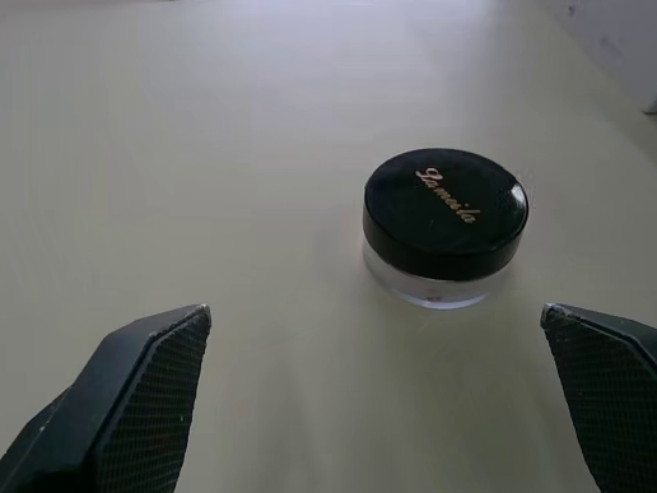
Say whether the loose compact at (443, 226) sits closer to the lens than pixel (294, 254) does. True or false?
true
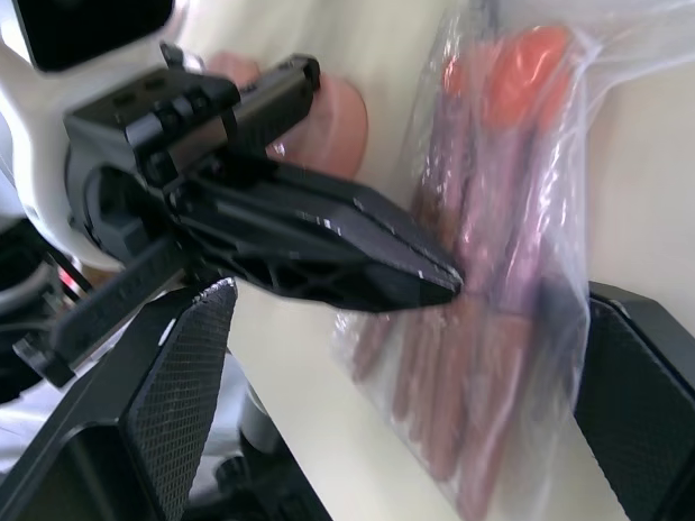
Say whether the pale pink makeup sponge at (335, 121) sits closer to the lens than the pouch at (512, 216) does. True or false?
false
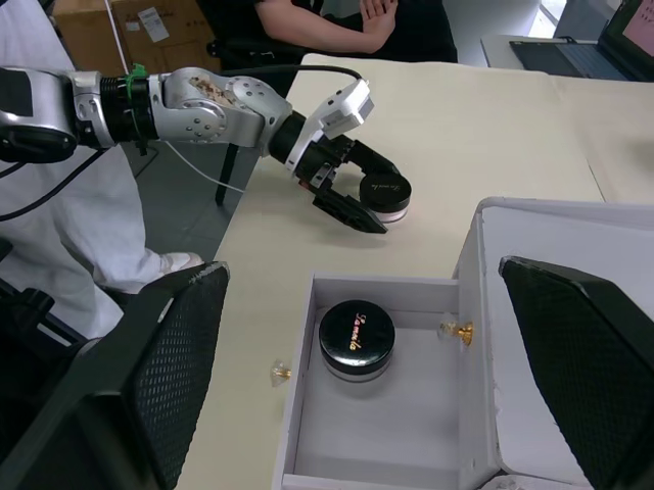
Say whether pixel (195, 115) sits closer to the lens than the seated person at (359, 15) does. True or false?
true
